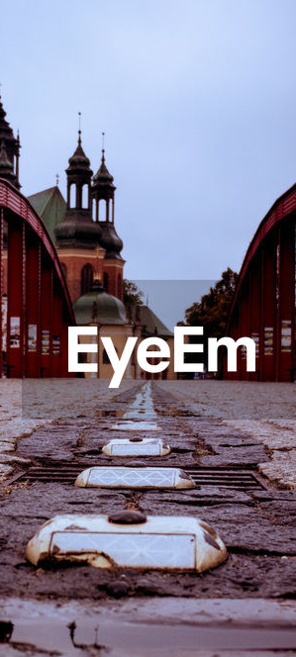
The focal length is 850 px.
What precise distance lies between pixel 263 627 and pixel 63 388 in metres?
14.1

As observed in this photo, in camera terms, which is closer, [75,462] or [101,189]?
[75,462]

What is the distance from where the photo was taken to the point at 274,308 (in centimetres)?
2575

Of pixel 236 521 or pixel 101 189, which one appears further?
pixel 101 189

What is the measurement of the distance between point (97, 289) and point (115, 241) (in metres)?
7.41

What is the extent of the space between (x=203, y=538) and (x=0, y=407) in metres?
6.12

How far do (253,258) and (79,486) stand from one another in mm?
24947

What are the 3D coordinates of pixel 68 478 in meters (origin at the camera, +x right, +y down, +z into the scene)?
(-0.30, 0.57, 3.25)

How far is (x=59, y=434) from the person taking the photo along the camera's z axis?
5053 millimetres

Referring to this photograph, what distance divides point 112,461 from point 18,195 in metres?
18.5

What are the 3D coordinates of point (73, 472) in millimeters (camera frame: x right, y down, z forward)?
(-298, 579, 3410)

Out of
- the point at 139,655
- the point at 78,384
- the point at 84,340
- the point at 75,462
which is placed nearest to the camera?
the point at 139,655

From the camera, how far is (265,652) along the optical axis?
1294 mm

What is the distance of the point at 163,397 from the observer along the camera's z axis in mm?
13146

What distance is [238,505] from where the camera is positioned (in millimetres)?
2670

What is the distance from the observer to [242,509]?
2602mm

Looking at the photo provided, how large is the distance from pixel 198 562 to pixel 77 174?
68.9 metres

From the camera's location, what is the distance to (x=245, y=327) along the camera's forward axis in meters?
32.1

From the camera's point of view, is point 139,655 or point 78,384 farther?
point 78,384

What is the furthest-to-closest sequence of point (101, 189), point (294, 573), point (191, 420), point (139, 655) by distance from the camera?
point (101, 189) > point (191, 420) > point (294, 573) > point (139, 655)

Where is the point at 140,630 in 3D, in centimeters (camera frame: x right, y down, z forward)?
(-1, 50, 140)

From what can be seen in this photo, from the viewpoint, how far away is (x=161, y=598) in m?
1.62

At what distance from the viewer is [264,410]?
8.44 m
